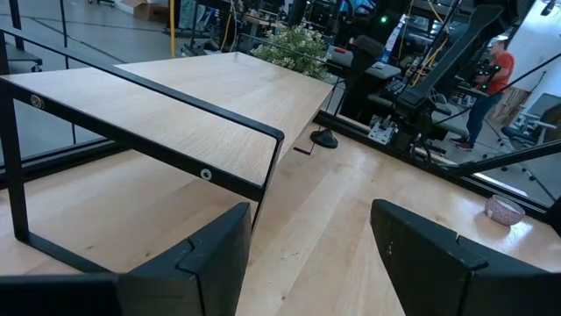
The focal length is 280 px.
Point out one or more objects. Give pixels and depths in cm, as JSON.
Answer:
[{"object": "wooden shelf", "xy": [175, 96], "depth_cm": 15.7}]

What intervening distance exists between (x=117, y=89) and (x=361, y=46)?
42.7 centimetres

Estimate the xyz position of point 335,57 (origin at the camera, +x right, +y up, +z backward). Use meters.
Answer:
(0.211, 0.414, -1.135)

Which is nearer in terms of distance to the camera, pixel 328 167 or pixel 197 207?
pixel 197 207

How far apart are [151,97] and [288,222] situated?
0.230 m

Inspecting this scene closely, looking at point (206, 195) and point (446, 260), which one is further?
point (206, 195)

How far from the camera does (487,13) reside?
601 mm

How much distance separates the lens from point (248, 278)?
0.934ft

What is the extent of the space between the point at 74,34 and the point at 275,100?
4.746 meters

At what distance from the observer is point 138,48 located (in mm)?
4051

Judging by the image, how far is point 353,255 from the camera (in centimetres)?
35.7

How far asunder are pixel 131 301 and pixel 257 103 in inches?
10.92

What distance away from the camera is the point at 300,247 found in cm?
34.3

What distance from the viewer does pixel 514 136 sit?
14.393 feet

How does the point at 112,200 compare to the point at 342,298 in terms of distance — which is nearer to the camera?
the point at 342,298

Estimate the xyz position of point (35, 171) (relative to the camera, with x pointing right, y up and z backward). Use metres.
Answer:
(-0.282, -0.012, -0.321)

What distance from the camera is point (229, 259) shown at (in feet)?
0.257

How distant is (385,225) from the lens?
0.095m
